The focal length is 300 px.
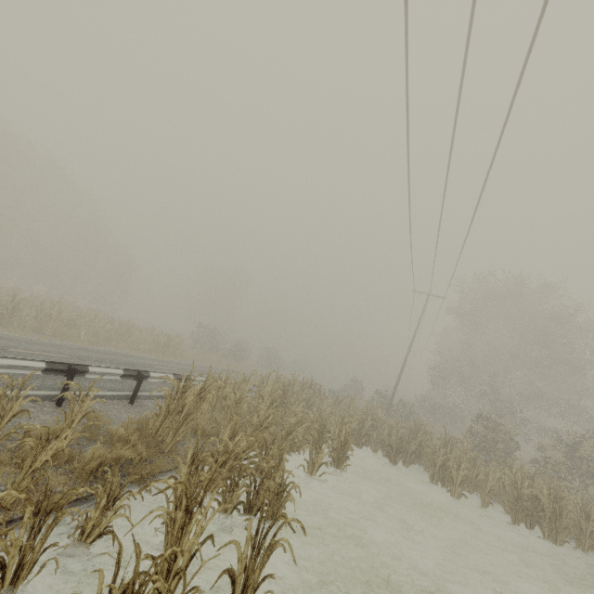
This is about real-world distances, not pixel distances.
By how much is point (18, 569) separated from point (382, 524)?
7899mm

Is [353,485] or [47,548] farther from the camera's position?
[353,485]

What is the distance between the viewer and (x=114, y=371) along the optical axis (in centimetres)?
809

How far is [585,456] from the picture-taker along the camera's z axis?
1434cm

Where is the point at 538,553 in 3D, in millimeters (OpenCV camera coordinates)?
(6958, 7385, 8547)

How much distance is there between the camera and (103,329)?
61.7 feet

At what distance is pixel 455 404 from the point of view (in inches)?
1117

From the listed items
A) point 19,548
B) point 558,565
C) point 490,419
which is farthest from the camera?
point 490,419

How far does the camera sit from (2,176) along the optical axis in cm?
3186

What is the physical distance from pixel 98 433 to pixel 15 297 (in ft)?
43.6

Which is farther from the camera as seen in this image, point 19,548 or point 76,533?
point 76,533

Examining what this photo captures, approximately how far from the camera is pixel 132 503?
16.1 feet

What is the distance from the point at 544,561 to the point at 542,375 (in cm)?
2108

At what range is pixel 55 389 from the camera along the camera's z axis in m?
7.31

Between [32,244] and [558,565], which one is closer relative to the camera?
[558,565]

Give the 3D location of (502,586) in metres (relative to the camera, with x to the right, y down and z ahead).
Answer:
(4.67, 6.57, 6.75)

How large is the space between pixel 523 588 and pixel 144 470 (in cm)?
887

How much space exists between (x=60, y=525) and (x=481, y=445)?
19.2m

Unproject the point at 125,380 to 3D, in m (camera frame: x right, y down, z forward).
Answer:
(-5.84, 2.86, 10.12)

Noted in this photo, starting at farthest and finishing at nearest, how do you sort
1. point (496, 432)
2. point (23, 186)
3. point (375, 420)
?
point (23, 186) → point (496, 432) → point (375, 420)
